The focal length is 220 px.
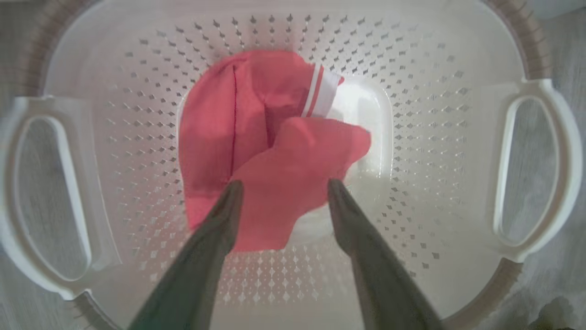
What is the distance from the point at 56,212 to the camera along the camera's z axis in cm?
17.8

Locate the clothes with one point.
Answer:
(256,138)
